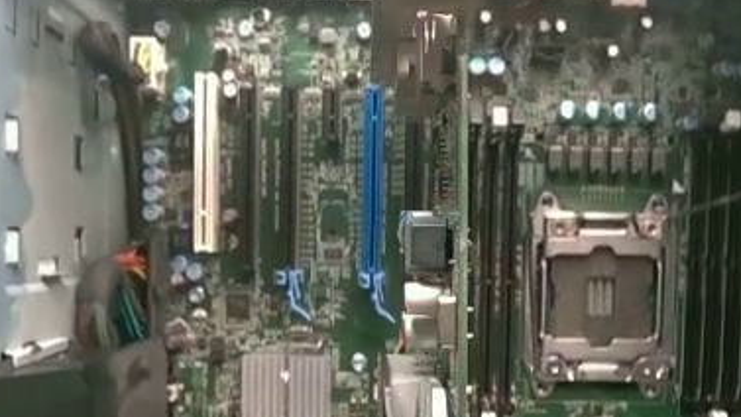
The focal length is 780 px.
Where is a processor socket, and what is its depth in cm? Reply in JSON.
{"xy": [602, 278], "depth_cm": 39.0}
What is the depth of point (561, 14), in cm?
38.0
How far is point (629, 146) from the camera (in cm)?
38.7
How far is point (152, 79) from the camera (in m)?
0.36
